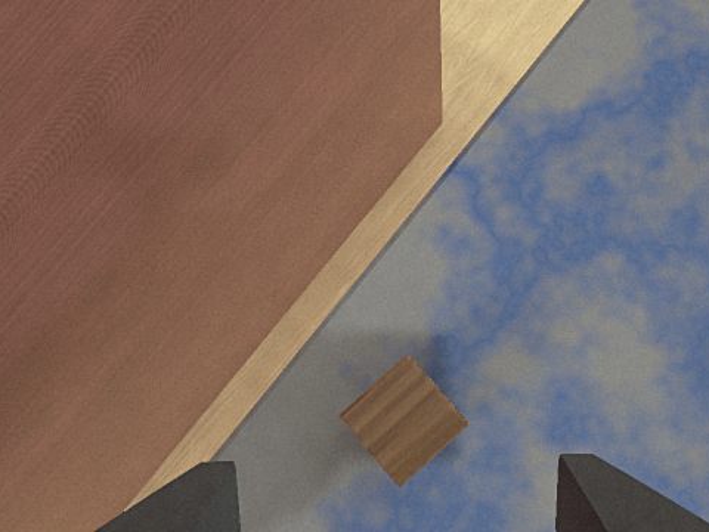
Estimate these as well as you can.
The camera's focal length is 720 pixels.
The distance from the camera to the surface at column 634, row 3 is 20.6 cm.
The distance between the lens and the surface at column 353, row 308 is 20.2 cm.
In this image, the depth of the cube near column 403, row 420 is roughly 17.3 cm.
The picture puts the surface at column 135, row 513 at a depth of 9.5 cm.
